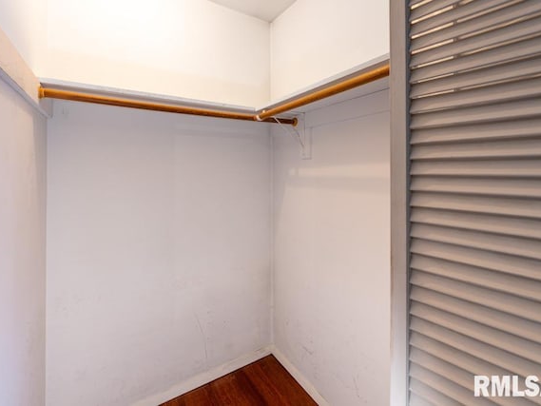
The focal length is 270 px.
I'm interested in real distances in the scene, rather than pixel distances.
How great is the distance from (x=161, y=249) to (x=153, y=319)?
46 centimetres

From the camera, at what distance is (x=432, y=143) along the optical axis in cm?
62

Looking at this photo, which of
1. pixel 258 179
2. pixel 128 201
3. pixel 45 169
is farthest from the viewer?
pixel 258 179

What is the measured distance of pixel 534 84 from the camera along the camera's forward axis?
1.59 feet

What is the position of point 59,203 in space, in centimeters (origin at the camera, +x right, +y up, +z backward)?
(-115, -1, -143)

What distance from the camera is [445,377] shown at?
0.60 meters

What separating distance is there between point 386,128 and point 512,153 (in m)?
0.86

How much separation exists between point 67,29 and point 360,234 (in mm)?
1930

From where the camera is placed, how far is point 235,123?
6.49 ft

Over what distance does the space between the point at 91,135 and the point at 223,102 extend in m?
0.87

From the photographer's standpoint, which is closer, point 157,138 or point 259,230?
point 157,138

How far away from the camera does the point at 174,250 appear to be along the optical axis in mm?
1801

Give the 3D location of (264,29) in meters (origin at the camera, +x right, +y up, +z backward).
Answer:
(-0.05, 1.34, -2.09)

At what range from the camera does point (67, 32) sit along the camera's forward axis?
1413mm

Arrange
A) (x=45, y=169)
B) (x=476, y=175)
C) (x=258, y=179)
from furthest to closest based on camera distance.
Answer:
(x=258, y=179), (x=45, y=169), (x=476, y=175)

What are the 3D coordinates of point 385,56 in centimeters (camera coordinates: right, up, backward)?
(40, 52, -97)

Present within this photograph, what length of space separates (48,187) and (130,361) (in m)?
1.15

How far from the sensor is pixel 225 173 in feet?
6.46

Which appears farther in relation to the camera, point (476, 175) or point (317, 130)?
point (317, 130)

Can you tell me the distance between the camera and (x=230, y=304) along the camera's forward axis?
80.5 inches

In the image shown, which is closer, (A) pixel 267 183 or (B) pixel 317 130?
(B) pixel 317 130

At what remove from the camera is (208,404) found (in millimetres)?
1745

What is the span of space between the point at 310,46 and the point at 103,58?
1250 millimetres
